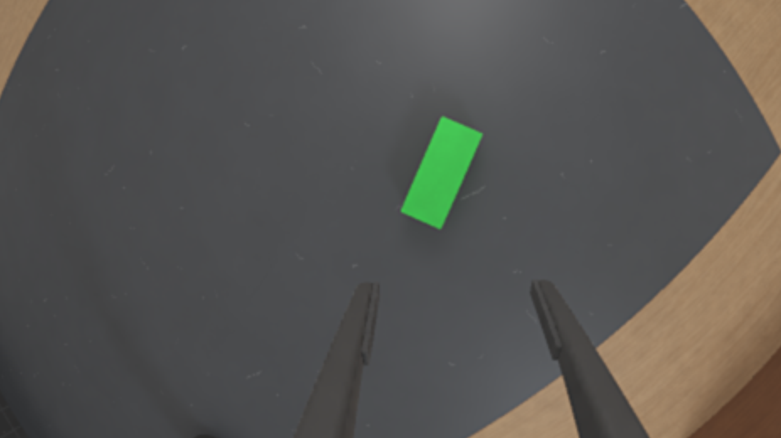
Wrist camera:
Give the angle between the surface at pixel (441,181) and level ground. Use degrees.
0
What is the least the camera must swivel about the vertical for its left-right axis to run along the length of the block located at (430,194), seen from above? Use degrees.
67
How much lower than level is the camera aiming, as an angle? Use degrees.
78
